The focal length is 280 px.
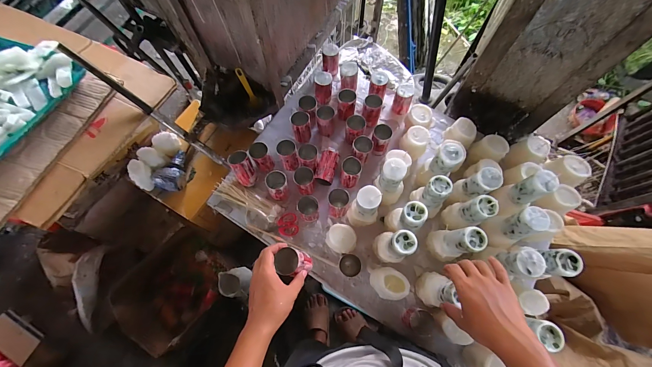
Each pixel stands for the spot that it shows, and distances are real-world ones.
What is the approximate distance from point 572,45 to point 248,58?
73.6 centimetres

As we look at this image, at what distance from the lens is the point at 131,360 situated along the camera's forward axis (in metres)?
1.226

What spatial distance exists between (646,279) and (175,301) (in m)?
1.611

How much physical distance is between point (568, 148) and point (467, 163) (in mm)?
1057

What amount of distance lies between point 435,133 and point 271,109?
1.651 feet

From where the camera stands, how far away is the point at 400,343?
68.0 cm

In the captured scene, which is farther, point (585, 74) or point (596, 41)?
point (585, 74)

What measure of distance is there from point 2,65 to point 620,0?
1.249 meters

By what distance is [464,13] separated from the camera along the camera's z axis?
1893mm

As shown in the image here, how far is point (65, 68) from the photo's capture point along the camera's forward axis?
64.1 cm

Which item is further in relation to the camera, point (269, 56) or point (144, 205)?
point (144, 205)

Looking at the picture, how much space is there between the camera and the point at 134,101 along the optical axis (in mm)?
679

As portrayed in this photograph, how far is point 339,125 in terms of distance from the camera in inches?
32.95

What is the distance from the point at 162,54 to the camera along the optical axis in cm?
144.9

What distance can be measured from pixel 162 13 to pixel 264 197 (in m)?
0.905

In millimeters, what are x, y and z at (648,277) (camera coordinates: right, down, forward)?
(861, 252, 741)

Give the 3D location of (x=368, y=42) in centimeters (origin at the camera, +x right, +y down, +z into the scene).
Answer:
(16.7, -55.4, 109.2)

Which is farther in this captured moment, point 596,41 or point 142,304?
point 142,304

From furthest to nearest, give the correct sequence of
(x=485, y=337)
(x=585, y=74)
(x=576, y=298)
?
(x=576, y=298) → (x=585, y=74) → (x=485, y=337)

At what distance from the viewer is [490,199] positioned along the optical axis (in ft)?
1.875

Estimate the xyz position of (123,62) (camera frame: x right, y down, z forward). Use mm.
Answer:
(-548, -329, 752)

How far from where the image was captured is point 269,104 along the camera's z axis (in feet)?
2.668

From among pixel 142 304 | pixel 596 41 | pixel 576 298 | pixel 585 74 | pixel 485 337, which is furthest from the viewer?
pixel 142 304
